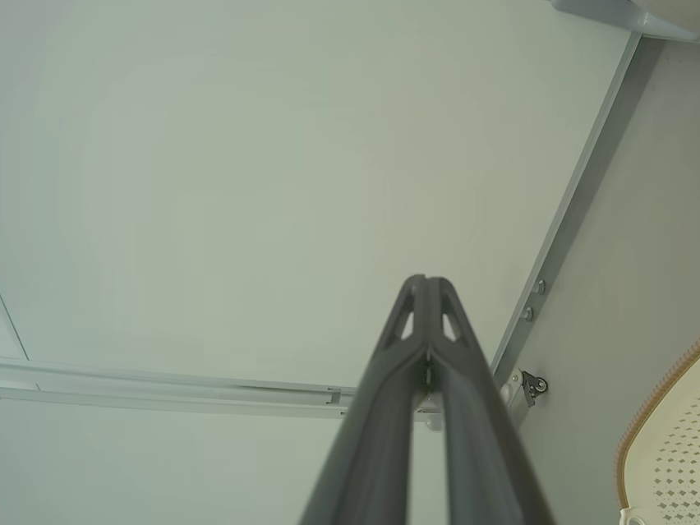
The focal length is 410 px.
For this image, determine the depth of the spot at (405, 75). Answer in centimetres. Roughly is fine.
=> 67
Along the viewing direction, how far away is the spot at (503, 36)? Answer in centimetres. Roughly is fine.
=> 62
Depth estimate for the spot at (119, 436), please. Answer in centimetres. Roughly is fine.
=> 91
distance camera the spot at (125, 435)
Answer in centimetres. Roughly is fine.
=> 91
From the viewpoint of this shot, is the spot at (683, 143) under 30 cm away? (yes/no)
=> no
